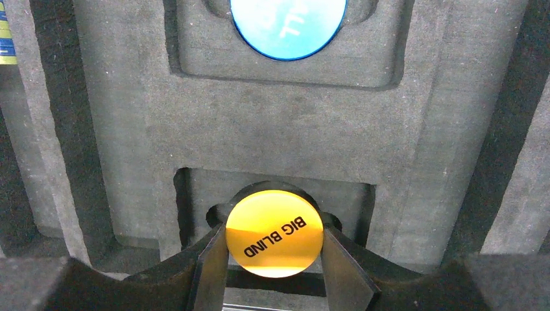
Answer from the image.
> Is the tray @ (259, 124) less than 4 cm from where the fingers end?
No.
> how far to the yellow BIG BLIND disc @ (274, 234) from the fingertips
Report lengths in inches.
I estimate 0.9 in.
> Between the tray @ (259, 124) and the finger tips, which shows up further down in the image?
The finger tips are further down in the image.
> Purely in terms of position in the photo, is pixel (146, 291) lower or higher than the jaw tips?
In the photo, pixel (146, 291) appears lower than the jaw tips.
